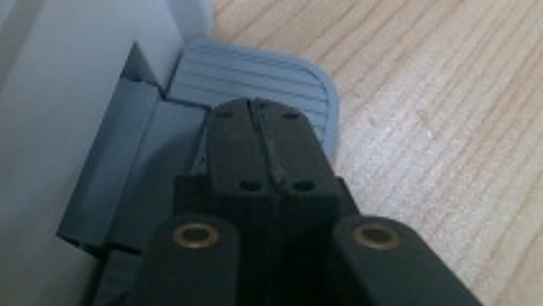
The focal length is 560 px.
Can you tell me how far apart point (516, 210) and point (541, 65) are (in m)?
0.035

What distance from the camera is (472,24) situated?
136mm

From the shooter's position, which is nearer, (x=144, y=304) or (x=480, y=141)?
(x=144, y=304)

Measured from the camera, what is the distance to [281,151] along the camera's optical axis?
0.088m

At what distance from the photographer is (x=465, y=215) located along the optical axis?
120mm

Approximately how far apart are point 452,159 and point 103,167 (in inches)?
2.90

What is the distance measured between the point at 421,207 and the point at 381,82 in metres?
0.031

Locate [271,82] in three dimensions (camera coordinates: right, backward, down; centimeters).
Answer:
(0.0, -11.2, -1.4)

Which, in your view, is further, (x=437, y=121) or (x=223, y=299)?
(x=437, y=121)

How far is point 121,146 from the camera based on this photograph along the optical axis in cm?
10.0

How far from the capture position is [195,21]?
115 millimetres

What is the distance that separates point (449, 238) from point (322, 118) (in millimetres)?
35

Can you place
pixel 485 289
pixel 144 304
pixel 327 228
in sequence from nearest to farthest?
1. pixel 144 304
2. pixel 327 228
3. pixel 485 289

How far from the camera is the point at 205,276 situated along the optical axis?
0.206 ft

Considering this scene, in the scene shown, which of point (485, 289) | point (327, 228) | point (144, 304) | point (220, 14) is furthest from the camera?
point (220, 14)

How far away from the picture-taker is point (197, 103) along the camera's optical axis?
0.359 feet

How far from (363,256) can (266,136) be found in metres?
0.031

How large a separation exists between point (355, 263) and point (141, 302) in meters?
0.025

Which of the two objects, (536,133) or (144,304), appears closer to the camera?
(144,304)

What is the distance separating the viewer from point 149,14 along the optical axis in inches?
4.24

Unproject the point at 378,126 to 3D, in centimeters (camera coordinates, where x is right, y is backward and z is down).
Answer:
(2.3, -12.9, -0.6)

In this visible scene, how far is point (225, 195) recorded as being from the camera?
0.251ft

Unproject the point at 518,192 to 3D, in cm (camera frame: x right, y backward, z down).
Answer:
(5.0, -12.1, 0.8)
